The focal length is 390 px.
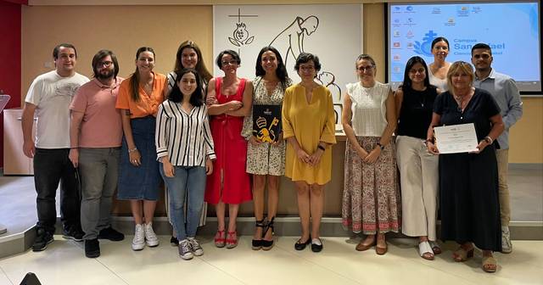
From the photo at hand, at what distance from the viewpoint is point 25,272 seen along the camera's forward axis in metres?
2.58

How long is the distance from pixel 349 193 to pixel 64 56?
2.41m

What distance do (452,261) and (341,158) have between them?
3.67ft

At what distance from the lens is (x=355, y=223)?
3.02 m

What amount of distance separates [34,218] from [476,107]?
3612 mm

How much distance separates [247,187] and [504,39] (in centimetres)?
460

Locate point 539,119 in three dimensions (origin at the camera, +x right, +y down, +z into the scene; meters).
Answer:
(3.82, -0.33, 5.59)

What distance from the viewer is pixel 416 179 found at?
2.90 m

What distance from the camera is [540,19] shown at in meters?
5.44

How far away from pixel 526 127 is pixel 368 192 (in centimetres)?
398

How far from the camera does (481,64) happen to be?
2.89 meters

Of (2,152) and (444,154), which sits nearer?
(444,154)

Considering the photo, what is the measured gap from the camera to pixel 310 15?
18.2 feet

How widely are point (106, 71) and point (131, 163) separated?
0.69 metres

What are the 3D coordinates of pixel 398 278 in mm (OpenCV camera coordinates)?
(806, 866, 2490)

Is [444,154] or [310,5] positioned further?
[310,5]

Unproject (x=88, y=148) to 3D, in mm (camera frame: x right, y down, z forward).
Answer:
(-1330, 40, 2850)

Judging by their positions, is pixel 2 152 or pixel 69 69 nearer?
pixel 69 69

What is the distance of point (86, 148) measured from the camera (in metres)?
2.85

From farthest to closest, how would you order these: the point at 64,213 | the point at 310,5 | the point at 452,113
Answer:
1. the point at 310,5
2. the point at 64,213
3. the point at 452,113

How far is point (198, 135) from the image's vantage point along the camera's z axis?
2.80m

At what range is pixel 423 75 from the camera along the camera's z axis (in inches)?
110

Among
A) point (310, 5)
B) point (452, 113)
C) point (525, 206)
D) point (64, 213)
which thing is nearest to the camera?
point (452, 113)
